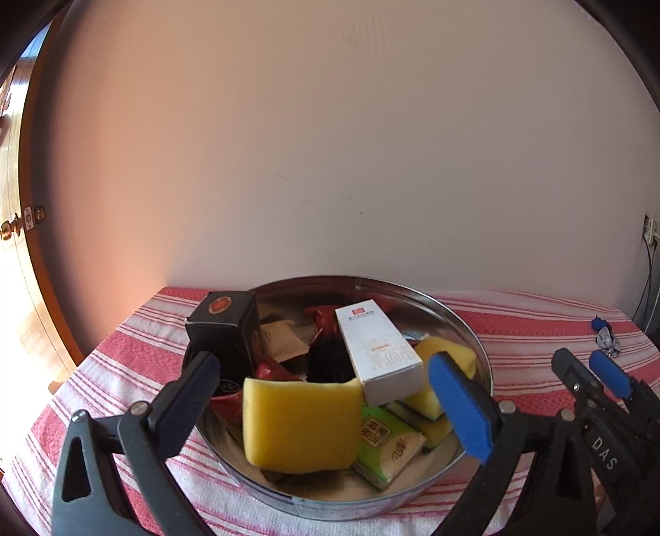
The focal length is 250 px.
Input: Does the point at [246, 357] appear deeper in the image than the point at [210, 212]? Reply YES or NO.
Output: NO.
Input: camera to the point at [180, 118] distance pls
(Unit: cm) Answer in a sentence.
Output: Its depth is about 29.0 cm.
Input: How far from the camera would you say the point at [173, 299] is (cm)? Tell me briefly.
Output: Estimated at 37.8 cm.
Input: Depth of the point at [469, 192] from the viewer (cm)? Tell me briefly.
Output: 30.7 cm, roughly.
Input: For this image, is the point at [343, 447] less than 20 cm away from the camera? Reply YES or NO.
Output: YES.
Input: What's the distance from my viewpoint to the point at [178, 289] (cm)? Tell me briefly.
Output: About 40.8 cm.
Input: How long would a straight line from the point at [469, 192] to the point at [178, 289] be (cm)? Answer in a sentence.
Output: I get 50.8 cm.
